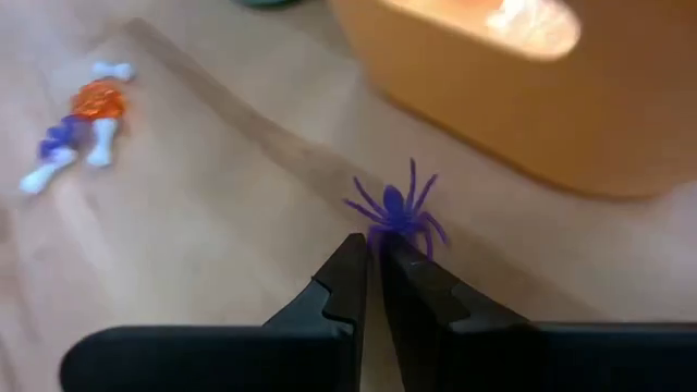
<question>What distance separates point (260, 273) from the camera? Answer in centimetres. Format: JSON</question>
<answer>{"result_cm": 11.9}</answer>
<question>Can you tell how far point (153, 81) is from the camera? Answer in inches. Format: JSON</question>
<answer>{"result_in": 7.0}</answer>
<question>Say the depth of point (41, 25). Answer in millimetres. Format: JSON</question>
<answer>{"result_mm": 230}</answer>
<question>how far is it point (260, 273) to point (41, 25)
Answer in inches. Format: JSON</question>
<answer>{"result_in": 9.6}</answer>
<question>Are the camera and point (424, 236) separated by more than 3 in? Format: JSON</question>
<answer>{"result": true}</answer>
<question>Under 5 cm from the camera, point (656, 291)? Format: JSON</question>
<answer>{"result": false}</answer>
